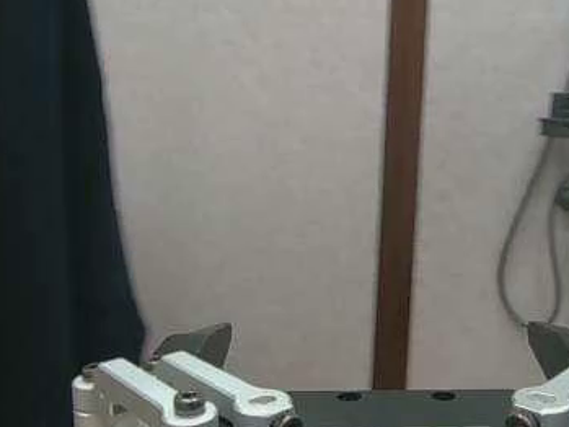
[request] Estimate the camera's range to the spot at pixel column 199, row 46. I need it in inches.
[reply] 77.6 inches.
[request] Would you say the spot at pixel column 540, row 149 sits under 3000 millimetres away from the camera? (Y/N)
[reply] Y.
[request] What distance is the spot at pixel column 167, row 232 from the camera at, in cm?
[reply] 209.8 centimetres.
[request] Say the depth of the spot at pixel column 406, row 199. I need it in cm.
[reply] 81.9 centimetres.
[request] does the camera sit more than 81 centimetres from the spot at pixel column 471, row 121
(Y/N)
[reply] Y.
